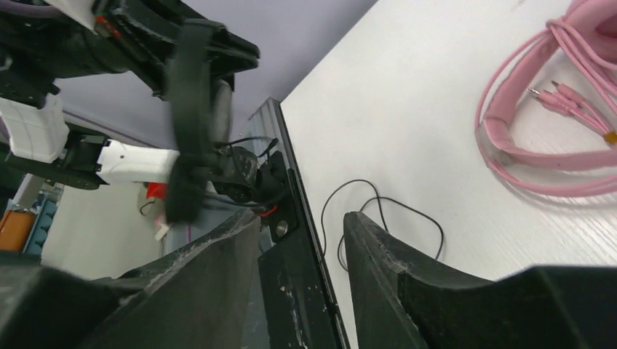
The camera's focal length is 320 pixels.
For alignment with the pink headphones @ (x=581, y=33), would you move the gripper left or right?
Right, judging by the image.
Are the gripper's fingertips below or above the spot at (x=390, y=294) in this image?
The gripper's fingertips appear above the spot at (x=390, y=294) in the image.
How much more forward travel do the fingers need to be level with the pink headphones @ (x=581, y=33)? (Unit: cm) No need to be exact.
Roughly 20cm ahead of the tips.
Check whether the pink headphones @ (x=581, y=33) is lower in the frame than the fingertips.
No.
